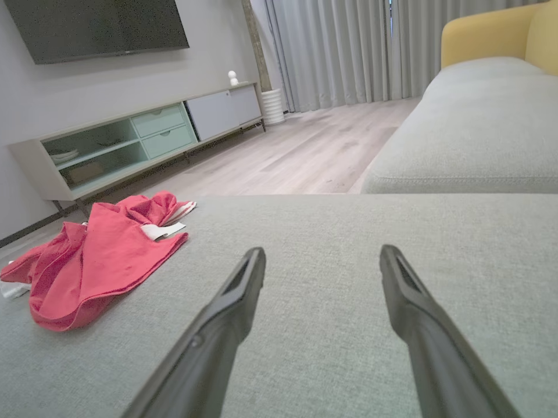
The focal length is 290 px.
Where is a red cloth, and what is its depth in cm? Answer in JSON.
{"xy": [99, 259], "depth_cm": 32.5}
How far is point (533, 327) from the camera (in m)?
0.19
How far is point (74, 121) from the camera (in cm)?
179.6
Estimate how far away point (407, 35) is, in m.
2.95
